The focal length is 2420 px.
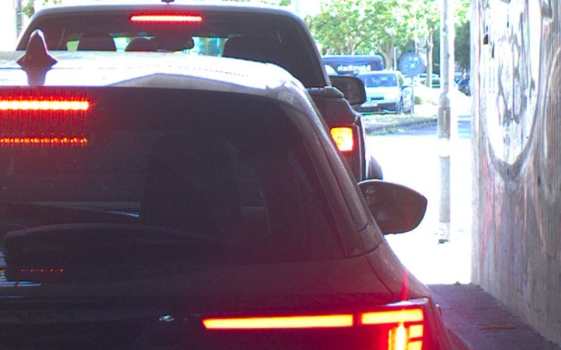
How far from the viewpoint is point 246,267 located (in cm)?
454

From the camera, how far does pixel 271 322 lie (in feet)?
14.3

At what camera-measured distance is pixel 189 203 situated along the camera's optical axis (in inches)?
184

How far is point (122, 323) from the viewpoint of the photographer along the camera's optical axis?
439cm

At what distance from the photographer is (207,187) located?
4.70 metres

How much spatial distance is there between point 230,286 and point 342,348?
234 millimetres

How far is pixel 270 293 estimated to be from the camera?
4.40m

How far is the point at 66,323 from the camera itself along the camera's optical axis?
4313 mm

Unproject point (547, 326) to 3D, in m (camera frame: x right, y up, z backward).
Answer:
(1.46, -0.82, -13.34)

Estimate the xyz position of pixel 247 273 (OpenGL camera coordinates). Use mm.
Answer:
(-62, -182, -4520)

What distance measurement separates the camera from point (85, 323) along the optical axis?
431cm

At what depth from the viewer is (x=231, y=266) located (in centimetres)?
439

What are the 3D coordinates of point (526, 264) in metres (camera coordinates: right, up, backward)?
(1.45, -0.52, -14.31)
